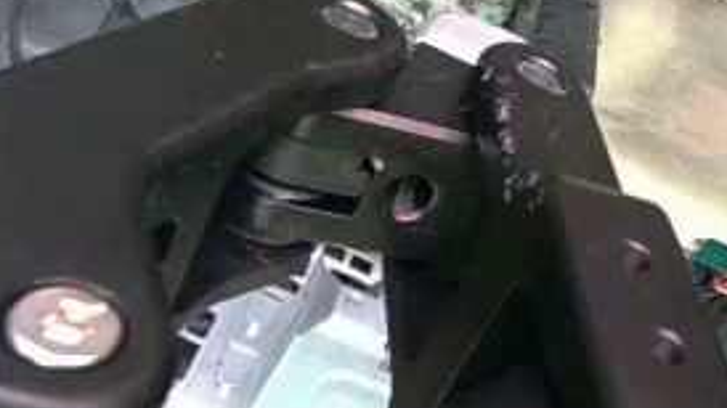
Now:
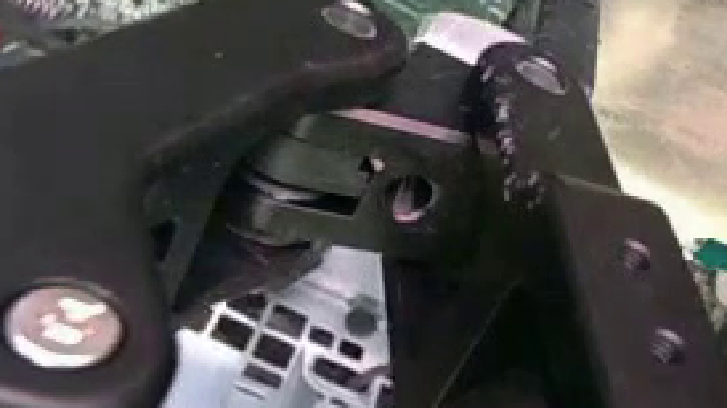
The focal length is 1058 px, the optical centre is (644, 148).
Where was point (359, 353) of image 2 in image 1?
[368, 268]
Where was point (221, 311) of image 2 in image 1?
hidden
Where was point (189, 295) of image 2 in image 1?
on the gripper
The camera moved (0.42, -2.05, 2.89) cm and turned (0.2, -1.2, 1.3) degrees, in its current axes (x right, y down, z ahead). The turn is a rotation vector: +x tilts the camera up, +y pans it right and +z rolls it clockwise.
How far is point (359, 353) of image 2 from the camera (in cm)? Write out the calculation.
Match in image 1: (368, 268)
Lens distortion: small
With the camera's turn undone = (368, 268) rotated by (-0.2, 1.2, -1.3) degrees = (394, 277)
Shift in y = 277 - 353 = -76 px
Pixels from centre = 277 - 148 = 129 px
Depth = (focal length * move down - pixels from centre * move ahead) / shift = (1058 * (-2.05) - 129 * 2.89) / (-76) = (-2168.9 - 372.81) / (-76) = -2541.71 / (-76) = 33.4 cm
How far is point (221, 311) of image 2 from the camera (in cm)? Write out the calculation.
Match in image 1: hidden, so can't triangulate
Depth by eye ≈ 31.6 cm
